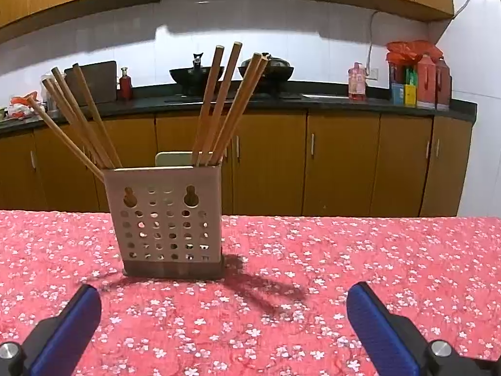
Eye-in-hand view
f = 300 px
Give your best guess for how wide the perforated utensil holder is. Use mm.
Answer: 127 mm.
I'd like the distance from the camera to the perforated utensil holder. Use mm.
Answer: 327 mm.
